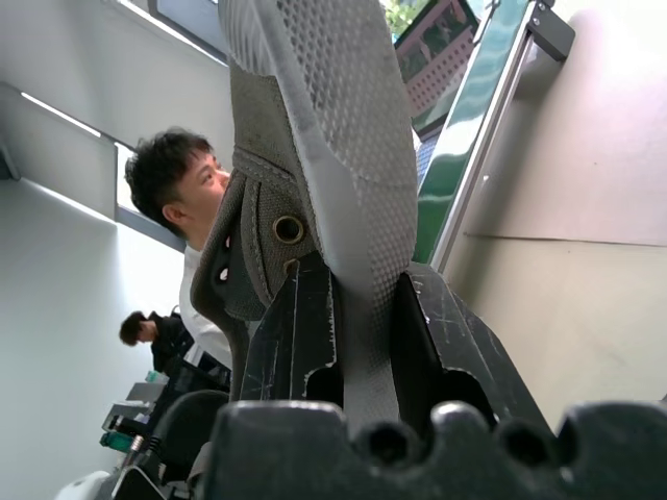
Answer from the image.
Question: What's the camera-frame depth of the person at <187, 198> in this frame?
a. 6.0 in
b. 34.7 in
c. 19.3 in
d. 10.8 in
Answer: b

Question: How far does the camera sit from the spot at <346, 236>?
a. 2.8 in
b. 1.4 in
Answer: a

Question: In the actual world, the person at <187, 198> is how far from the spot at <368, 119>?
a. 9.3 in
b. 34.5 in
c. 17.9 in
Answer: b

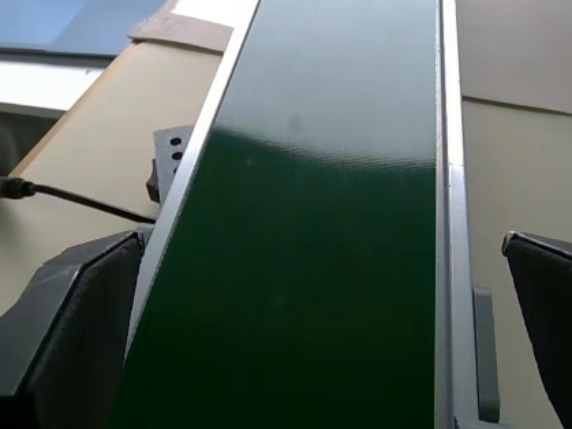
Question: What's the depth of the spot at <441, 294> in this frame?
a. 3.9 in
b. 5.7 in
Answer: b

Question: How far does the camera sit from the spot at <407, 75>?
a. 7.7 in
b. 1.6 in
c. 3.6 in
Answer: a

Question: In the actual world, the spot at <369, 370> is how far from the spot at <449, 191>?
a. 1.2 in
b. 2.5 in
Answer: b

